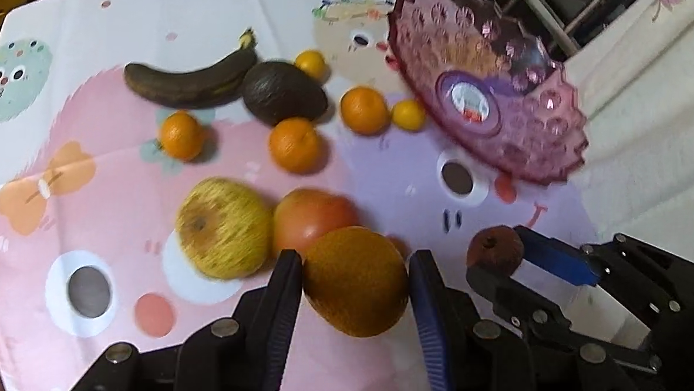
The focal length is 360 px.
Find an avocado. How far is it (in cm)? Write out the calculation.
Pixel: (279, 90)
Edge pixels: (242, 97), (320, 86)
Size in pixels = √((320 − 242)² + (97 − 86)²) = 79 px
True size ≈ 6.8 cm
Distance from the camera = focal length × true size / size in pixels = 360 × 6.8 / 79 = 31.0 cm
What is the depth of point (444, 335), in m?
0.075
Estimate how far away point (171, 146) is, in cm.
26.1
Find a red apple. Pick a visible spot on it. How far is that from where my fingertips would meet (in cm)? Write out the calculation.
Where the fingertips would meet: at (350, 265), depth ≈ 13.1 cm
Red apple: at (308, 213), depth ≈ 23.9 cm
Forward = object depth − fingertip depth = 23.9 − 13.1 = 10.8 cm
Right of the fingertips ≈ -2.8 cm
Down from the fingertips ≈ -0.7 cm
Straight-line distance = √(forward² + right² + down²) = √(10.8² + (-2.8)² + (-0.7)²) = 11.2 cm
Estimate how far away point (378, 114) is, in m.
0.333
